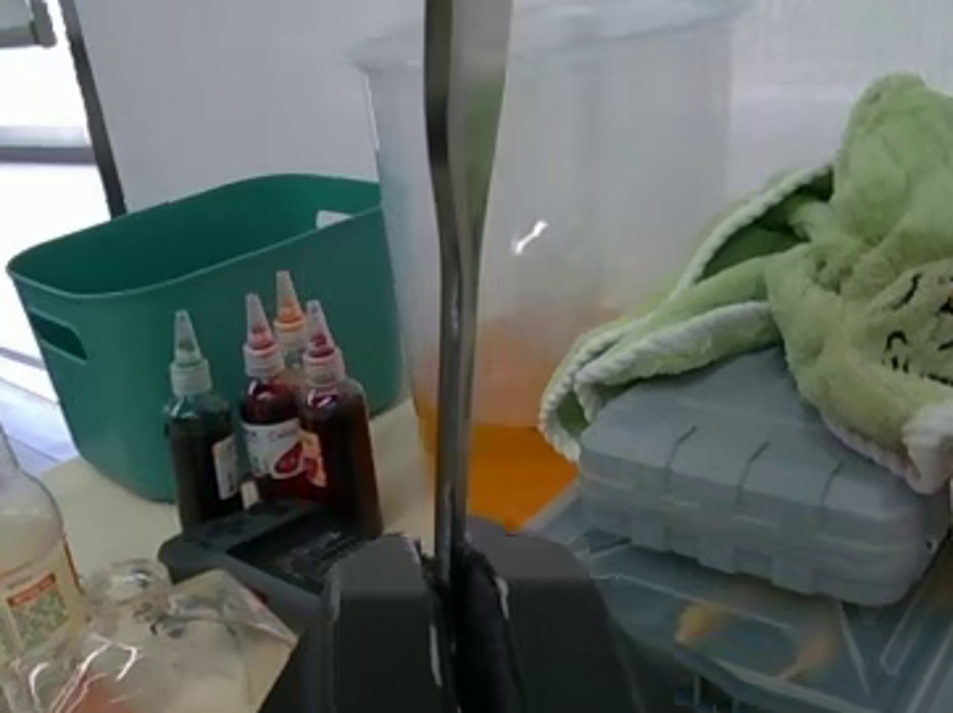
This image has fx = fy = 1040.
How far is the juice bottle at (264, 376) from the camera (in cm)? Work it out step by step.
Real size: about 11.4 cm
Edge pixels: (254, 295), (281, 498)
Size in the image = sqrt((281 - 254)^2 + (498 - 295)^2) = 205 px
Distance from the camera = focal length * real size / size in the image = 1040 * 11.4 / 205 = 57.8 cm
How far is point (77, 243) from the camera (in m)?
0.722
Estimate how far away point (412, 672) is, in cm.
7.0
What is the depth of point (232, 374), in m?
0.622
